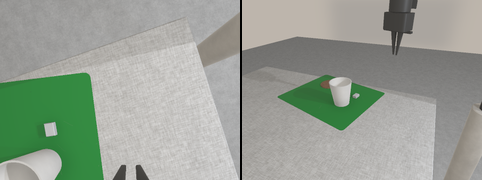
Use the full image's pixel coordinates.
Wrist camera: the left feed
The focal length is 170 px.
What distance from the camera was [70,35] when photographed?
4.075ft

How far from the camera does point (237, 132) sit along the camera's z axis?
1.125m

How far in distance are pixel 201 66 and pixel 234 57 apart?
3.399 feet

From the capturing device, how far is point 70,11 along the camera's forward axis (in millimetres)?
1247

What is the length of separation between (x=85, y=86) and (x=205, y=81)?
0.231 meters

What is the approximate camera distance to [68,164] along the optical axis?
34.2cm

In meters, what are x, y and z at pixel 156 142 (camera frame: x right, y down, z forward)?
(0.071, 0.103, 0.329)

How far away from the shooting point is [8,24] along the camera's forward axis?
4.202ft

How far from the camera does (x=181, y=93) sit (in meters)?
0.328

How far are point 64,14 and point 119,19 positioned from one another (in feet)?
1.222

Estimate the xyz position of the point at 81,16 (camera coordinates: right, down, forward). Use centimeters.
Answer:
(-25.5, -48.9, 123.9)

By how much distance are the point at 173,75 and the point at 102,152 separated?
0.671 ft

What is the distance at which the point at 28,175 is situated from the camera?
0.328 meters

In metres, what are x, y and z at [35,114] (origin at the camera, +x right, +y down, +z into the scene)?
(-0.164, 0.050, 0.351)

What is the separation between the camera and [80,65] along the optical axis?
346 millimetres

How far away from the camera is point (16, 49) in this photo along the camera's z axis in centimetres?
127.1

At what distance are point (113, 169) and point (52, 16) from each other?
1.212 m
